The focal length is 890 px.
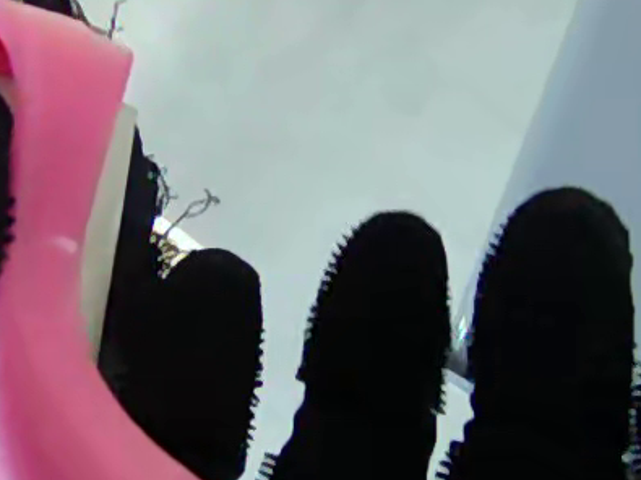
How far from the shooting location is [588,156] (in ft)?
0.926

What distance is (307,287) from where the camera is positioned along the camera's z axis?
2.361 ft

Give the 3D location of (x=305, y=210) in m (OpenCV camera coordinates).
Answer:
(-0.014, -0.024, 0.731)

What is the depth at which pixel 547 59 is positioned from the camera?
578mm

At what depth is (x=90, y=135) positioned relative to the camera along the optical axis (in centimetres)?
10.3

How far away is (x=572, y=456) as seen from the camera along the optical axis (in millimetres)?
105

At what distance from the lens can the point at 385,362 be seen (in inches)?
4.51

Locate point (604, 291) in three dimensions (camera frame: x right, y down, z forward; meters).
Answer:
(0.033, 0.006, 0.109)

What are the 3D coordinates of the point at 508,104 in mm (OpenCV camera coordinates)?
(121, -88, 596)

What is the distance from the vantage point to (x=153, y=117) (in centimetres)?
85.2

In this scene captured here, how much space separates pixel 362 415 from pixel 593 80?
0.670 ft

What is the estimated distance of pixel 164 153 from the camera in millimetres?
854

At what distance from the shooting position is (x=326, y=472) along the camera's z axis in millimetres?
110
